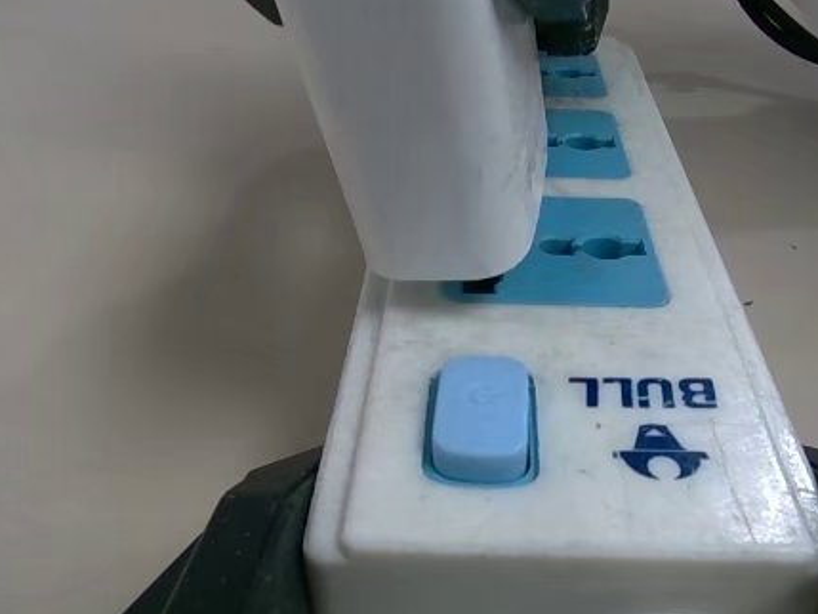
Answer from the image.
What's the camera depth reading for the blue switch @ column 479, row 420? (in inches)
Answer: 3.3 inches.
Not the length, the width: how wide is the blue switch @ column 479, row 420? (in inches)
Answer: 0.5 inches.
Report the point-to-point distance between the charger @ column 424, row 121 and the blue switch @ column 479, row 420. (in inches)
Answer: 1.3 inches.
